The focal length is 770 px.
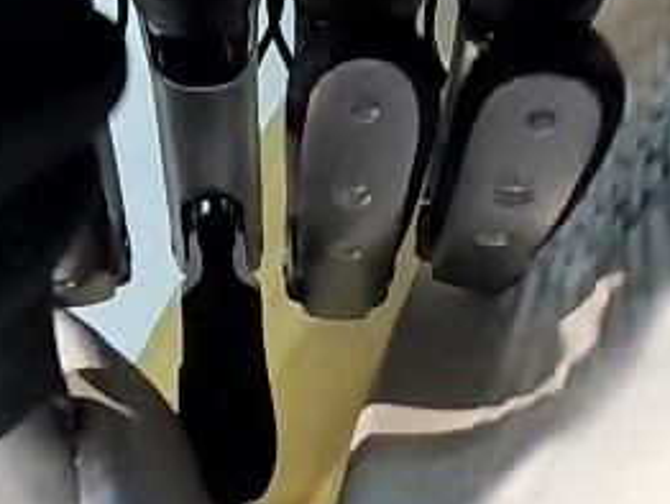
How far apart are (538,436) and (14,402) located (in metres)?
0.059

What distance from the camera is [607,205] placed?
0.104 m

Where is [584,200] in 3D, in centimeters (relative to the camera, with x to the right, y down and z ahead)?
(3.3, -0.7, 10.6)

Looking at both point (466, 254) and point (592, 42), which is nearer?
point (592, 42)

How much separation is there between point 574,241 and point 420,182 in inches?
0.89

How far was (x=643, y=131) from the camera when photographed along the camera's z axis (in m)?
0.102

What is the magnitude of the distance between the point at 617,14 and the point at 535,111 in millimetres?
41

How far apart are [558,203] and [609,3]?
0.038 metres

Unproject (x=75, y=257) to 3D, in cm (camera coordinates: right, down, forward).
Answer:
(-3.3, 0.1, 9.7)

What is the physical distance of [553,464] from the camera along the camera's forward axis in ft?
0.287

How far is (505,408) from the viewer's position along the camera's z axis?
0.100m

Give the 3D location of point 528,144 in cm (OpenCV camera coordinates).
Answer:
(2.3, -1.3, 9.4)

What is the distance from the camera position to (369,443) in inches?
4.50

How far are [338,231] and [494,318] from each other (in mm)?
27

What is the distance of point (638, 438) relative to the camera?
0.265ft

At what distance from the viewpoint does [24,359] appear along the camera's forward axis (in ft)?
0.223

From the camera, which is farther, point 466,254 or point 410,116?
point 466,254

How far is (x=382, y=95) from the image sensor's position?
0.288ft

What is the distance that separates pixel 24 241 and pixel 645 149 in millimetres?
76

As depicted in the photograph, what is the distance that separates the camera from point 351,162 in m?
0.097
